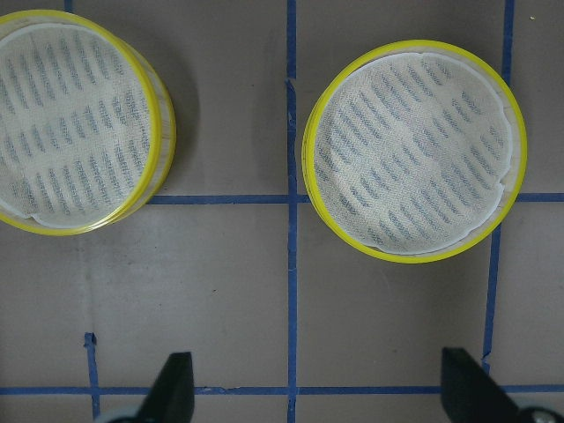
[INFO] estimated 3D distance, pixel <513, 189> to pixel <492, 267>: 11 centimetres
[INFO] d_depth(pixel <264, 270>, pixel <513, 189>): 7 centimetres
[INFO] pixel <492, 267> depth from viewpoint: 48 centimetres
[INFO] sensor-to-pixel <310, 211> distance: 48 centimetres
[INFO] measured depth of pixel <248, 163>: 47 centimetres
[INFO] direct distance pixel <264, 270>–pixel <390, 391>: 22 centimetres
[INFO] viewer distance to pixel <390, 391>: 50 centimetres
